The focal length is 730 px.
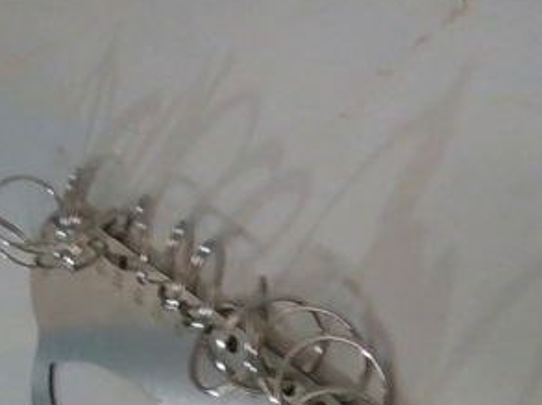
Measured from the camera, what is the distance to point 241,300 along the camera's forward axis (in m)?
0.169

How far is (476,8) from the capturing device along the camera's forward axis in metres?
0.134

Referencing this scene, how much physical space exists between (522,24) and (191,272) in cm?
9.8

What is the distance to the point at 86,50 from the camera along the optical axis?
234mm

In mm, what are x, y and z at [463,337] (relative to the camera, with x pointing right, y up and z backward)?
(34, -24, -126)

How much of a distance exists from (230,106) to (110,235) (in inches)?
2.24

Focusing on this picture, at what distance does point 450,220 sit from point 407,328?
0.022 metres

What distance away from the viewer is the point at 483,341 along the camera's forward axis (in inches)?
4.86

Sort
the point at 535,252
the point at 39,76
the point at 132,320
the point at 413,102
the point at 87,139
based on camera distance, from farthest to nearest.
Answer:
the point at 39,76 → the point at 87,139 → the point at 132,320 → the point at 413,102 → the point at 535,252

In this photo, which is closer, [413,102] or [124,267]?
[413,102]

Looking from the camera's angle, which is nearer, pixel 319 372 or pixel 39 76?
pixel 319 372

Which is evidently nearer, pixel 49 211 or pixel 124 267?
pixel 124 267

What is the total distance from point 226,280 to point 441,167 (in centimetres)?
6.3

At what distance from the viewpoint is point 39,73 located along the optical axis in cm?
25.5

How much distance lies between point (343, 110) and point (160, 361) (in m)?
0.083

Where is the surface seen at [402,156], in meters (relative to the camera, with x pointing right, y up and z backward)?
(0.025, 0.009, -0.141)

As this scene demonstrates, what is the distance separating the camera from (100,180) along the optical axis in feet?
0.721

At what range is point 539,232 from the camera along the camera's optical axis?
0.391ft

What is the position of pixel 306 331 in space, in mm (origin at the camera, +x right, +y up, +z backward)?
(8, -28, -153)

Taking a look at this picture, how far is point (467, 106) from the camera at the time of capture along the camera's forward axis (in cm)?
13.3

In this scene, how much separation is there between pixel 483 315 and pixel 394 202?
29 millimetres

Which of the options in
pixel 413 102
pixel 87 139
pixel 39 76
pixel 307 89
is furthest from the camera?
pixel 39 76

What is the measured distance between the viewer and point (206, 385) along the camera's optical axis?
175mm
